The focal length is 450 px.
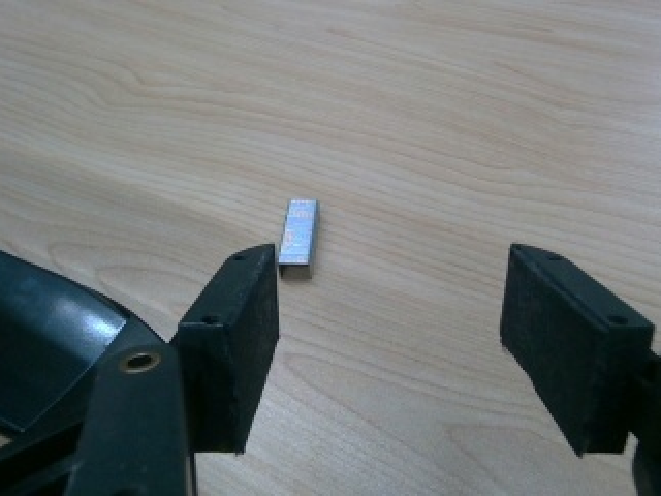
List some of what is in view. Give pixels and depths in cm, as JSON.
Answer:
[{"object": "stapler", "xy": [7, 333], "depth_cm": 15.3}, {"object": "staples", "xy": [302, 236], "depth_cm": 17.8}]

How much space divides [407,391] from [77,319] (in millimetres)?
113

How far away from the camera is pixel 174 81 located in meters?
0.28

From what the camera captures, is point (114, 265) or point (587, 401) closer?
point (587, 401)

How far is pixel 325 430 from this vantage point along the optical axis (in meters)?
0.14

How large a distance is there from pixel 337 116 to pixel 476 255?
11.3 cm

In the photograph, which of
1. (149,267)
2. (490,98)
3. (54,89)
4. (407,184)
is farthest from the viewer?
(54,89)

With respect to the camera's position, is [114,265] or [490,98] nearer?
[114,265]

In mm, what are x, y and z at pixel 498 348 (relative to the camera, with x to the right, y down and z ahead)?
(58, 35, 153)

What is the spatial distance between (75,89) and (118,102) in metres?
0.04

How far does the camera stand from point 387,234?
0.19m

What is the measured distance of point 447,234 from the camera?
0.613 ft

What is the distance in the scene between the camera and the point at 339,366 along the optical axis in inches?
6.02

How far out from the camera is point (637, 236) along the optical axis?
180mm

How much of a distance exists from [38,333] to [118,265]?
0.140ft

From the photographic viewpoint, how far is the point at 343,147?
0.23m

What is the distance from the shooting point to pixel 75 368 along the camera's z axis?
0.471 feet

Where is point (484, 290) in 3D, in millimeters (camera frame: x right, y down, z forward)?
(59, 16, 168)
